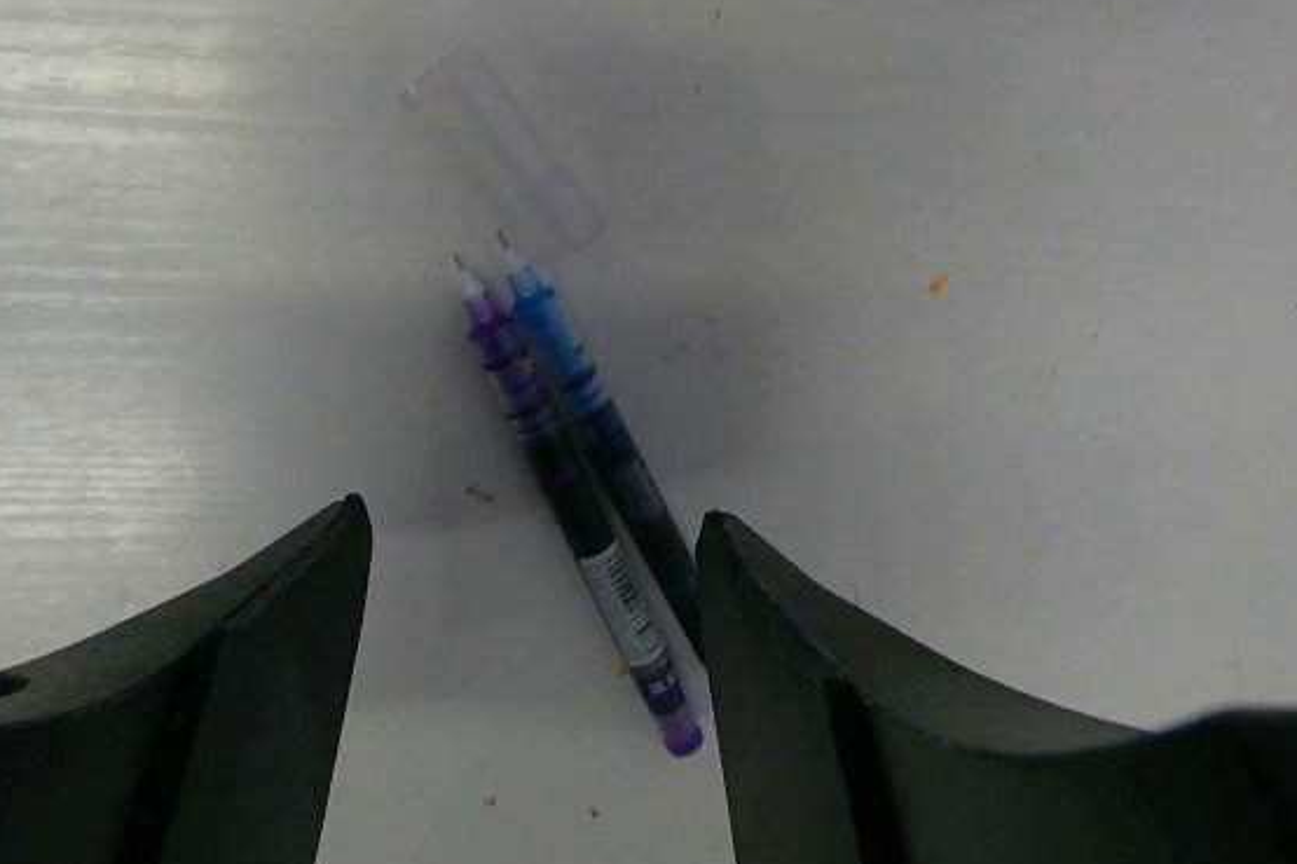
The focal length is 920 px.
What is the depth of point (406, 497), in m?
0.182
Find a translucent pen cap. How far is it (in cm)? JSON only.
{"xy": [462, 97], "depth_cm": 16.2}
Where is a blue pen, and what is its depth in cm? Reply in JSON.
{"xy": [560, 352], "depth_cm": 17.4}
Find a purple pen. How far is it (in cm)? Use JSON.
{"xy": [565, 483], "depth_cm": 18.1}
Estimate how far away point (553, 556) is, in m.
0.194
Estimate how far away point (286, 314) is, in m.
0.166
